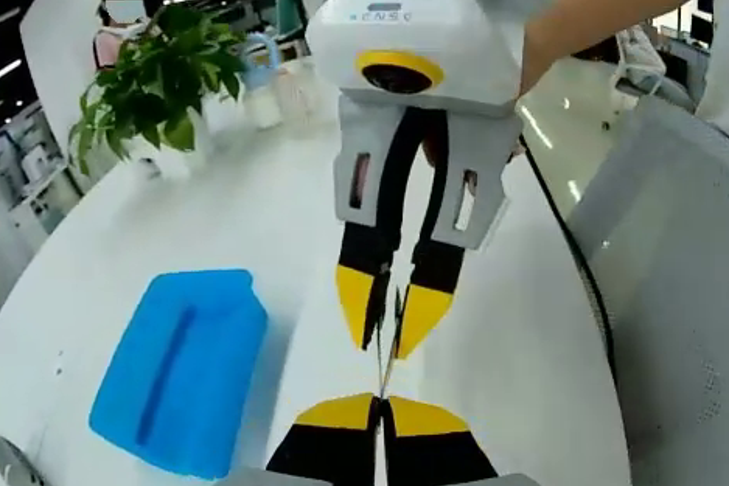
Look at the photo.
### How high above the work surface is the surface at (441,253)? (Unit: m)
around 0.113m

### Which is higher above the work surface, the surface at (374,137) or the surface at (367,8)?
the surface at (367,8)

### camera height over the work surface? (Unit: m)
around 0.218m

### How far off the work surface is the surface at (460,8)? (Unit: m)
around 0.213m

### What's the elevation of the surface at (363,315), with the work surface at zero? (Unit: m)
around 0.082m

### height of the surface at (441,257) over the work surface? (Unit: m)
around 0.112m

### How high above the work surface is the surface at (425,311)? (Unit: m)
around 0.089m

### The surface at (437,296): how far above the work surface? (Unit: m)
around 0.096m

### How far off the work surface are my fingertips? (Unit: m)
around 0.098m

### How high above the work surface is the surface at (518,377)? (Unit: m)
around 0.000m

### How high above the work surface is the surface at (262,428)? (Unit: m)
around 0.000m

